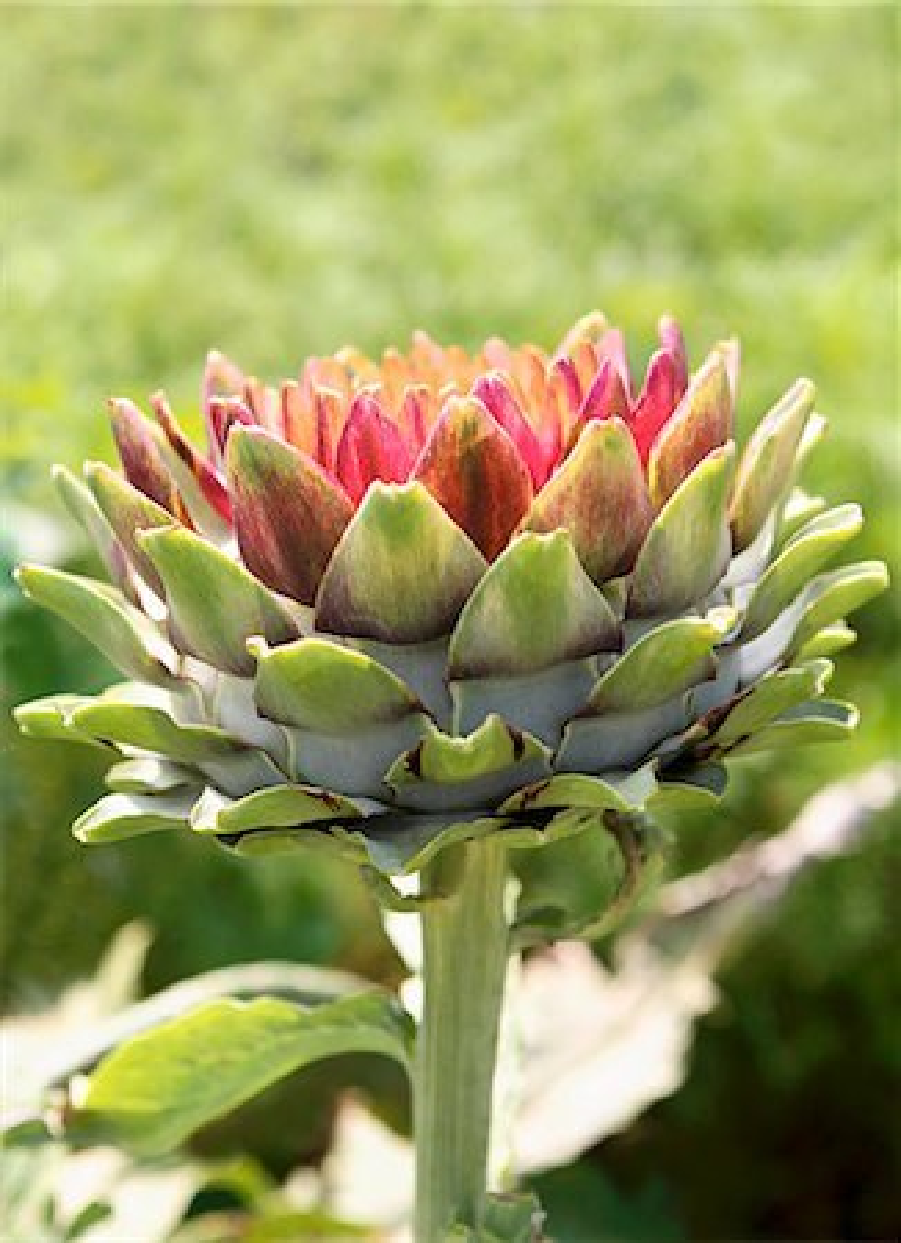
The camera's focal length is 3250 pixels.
less depth (the green leaf at pixel column 222, row 1064 vs the artichoke) ... The artichoke
the red-tinged leaf tip at pixel column 283, row 512 breadth ... 1.5 centimetres
distance from the green leaf at pixel column 222, row 1064 to the artichoke at pixel column 449, row 598 ... 11.9 centimetres
the artichoke overall length ... 12.2 centimetres
depth at the red-tinged leaf tip at pixel column 283, row 512 ... 44.2 centimetres
